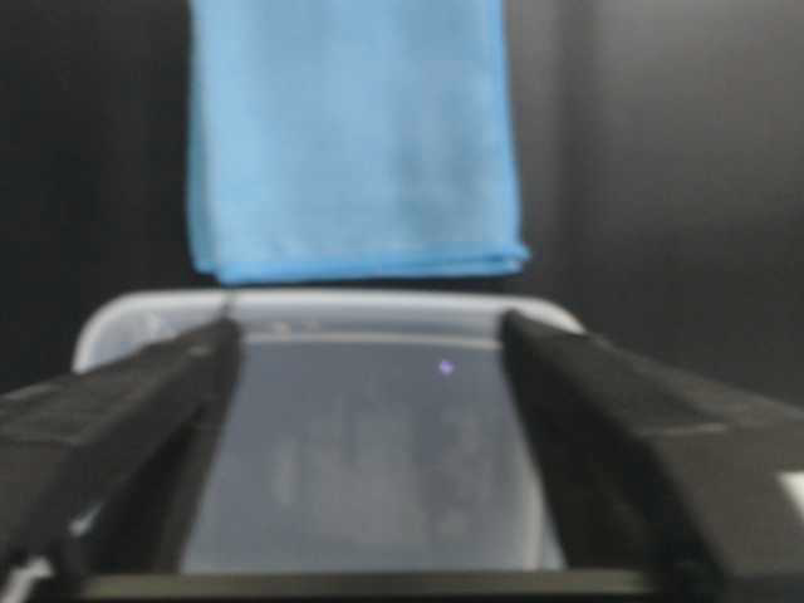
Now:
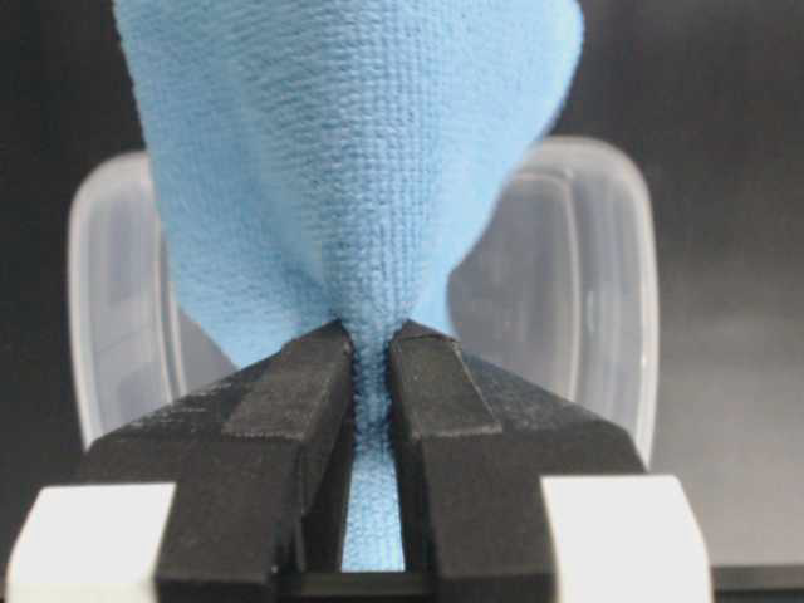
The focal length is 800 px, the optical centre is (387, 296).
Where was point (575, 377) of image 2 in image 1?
[540, 541]
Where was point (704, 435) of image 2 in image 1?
out of view
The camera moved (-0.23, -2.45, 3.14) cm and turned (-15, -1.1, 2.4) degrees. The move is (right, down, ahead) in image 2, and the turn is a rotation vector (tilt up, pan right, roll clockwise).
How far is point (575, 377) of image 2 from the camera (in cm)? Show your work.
Same point in image 1: (540, 541)
Lens distortion: small
With the camera's turn undone = (540, 541) rotated by (15, 1.1, -2.4) degrees = (555, 318)
Shift in y = 318 - 377 = -59 px
Pixels from centre = 318 - 296 = 22 px
Depth = (focal length · move down - pixels from centre · move ahead) / shift = (800 · (-2.45) - 22 · 3.14) / (-59) = (-1960 - 69.08) / (-59) = -2029.08 / (-59) = 34.4 cm
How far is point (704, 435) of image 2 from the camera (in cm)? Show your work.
Same point in image 1: out of view, so can't triangulate
Estimated depth ≈ 34.7 cm
